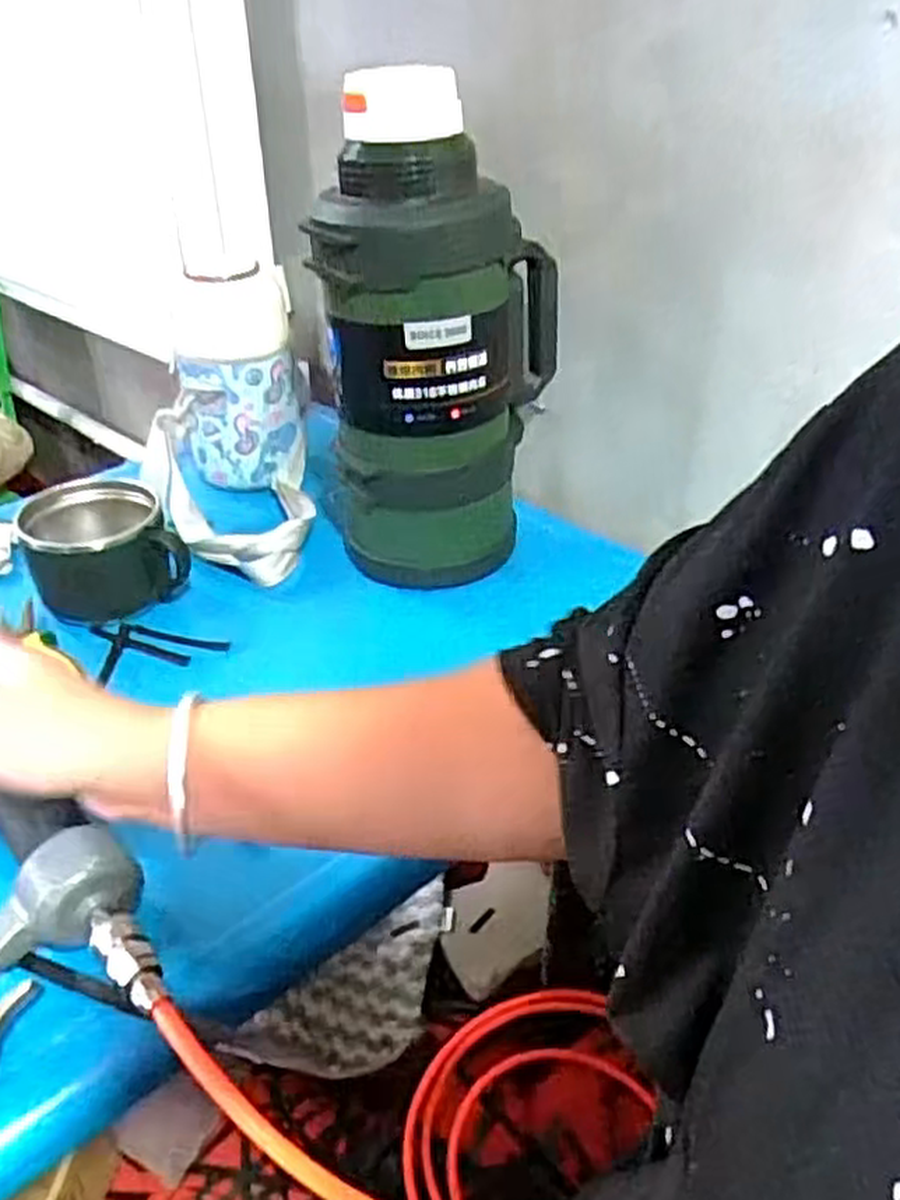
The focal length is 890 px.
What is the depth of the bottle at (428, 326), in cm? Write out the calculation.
Edge pixels: (402, 66), (468, 584)
Actual span ≈ 40.5 cm
Apparent span = √((468 - 402)² + (584 - 66)²) = 522 px
Distance from the camera = focal length × actual span / apparent span = 890 × 40.5 / 522 = 69.1 cm
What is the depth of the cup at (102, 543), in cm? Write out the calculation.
Edge pixels: (20, 551), (189, 551)
Actual span ≈ 13.6 cm
Apparent span = 189 - 20 = 169 px
Distance from the camera = focal length × actual span / apparent span = 890 × 13.6 / 169 = 71.6 cm
